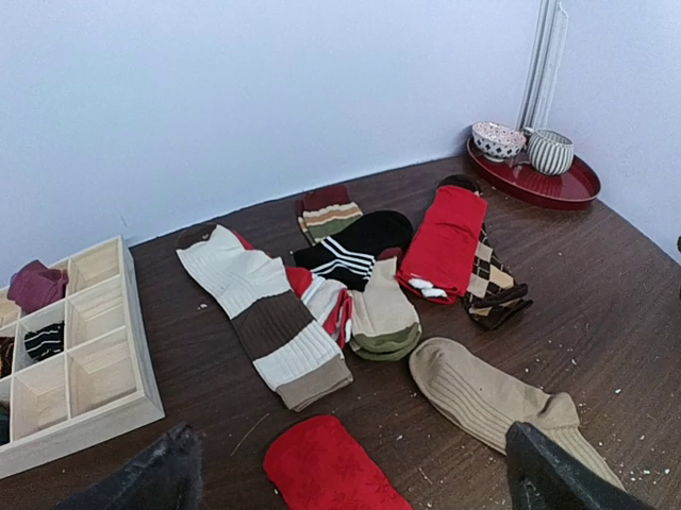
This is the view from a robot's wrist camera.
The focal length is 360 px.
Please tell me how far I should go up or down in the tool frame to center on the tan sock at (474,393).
down: 0.161 metres
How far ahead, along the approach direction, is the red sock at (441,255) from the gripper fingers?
0.350 metres
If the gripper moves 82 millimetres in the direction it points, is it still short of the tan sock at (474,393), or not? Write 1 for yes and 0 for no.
1
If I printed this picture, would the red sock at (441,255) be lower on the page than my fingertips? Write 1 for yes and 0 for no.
0
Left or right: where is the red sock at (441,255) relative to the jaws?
right
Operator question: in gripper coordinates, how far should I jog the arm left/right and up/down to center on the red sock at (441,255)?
right: 0.109 metres, down: 0.091 metres
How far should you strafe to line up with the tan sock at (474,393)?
right: 0.116 metres
